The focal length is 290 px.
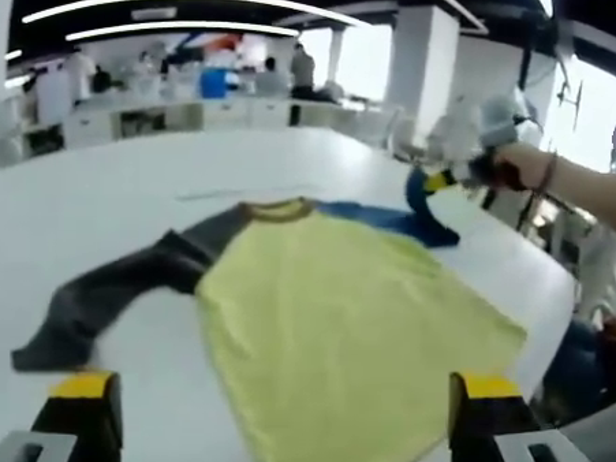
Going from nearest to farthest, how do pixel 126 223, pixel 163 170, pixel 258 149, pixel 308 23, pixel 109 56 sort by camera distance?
pixel 126 223, pixel 163 170, pixel 258 149, pixel 109 56, pixel 308 23

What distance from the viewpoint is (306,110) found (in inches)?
141.64

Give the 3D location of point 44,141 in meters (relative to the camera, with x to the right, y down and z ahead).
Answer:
(-2.903, -1.106, 2.131)

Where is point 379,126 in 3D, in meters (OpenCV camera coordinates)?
(0.685, -0.998, 2.596)

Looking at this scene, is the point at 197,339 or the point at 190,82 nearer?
the point at 197,339

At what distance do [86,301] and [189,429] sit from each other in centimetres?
18.6

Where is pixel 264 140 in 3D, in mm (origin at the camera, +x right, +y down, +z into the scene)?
(-144, -311, 951)

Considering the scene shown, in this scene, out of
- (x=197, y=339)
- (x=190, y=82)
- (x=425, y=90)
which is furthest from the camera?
(x=425, y=90)

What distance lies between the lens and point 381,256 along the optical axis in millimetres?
420

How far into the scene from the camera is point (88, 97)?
288.1 centimetres

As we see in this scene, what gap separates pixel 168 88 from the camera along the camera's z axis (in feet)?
6.680

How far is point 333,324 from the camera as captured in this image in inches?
11.54

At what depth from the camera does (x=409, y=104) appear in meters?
4.081

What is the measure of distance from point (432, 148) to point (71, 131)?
387.7 centimetres

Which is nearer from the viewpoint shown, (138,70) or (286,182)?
(286,182)

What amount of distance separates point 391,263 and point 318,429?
0.268 meters

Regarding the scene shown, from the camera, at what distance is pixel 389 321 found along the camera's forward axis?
0.307 meters

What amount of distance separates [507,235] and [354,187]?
15.99 inches

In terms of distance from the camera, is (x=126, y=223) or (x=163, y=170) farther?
(x=163, y=170)

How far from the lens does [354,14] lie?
15.633 feet

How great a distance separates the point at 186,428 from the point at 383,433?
0.521ft

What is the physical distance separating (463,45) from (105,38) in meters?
7.045

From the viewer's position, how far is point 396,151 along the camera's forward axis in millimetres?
3569
